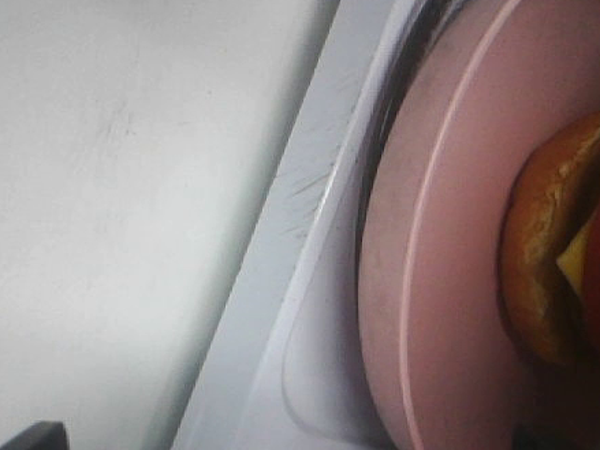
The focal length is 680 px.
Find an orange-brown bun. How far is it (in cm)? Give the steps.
Position in the image: (558, 188)
Edges: (530, 346), (588, 116)
Span in pixels = √((588 - 530)² + (346 - 116)²) = 237 px
Physical span ≈ 9.3 cm
Distance from the camera = focal length · physical span / span in pixels = 680 · 9.3 / 237 = 26.7 cm
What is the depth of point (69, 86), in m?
0.208
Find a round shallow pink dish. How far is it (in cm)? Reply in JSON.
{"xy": [525, 62], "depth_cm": 25.4}
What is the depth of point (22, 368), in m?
0.218
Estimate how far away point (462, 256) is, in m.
0.259
